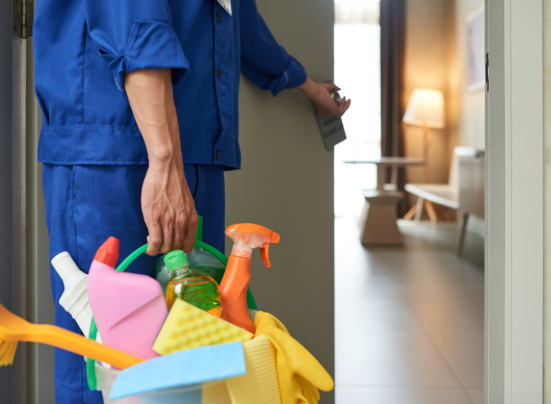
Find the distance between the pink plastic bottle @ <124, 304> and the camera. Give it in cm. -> Approximately 85.3 cm.
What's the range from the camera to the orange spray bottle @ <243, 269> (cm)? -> Approximately 100.3 cm.
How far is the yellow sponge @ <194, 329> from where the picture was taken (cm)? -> Approximately 84.6 cm.
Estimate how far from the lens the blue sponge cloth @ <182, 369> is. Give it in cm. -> Approximately 77.6 cm.
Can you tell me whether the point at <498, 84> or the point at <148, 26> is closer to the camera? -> The point at <148, 26>.
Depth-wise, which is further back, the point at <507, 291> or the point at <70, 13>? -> The point at <507, 291>.
